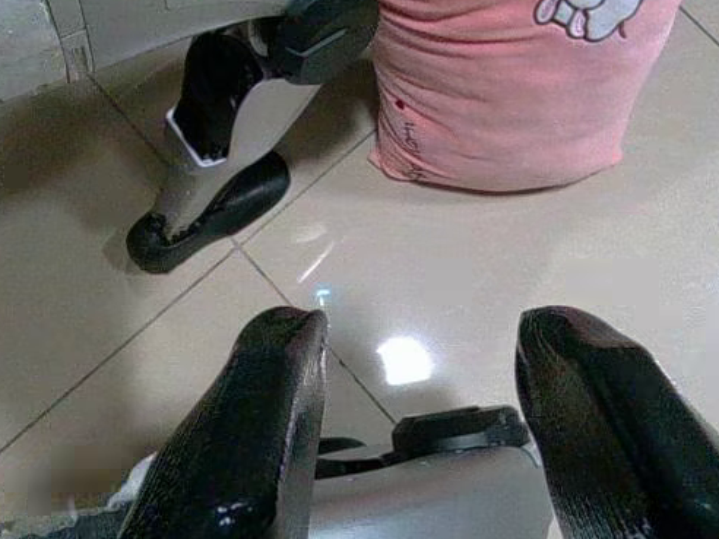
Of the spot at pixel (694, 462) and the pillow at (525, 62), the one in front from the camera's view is the spot at pixel (694, 462).
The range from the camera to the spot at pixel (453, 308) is 0.63 m.
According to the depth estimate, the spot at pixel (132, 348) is 0.63 m from the camera.
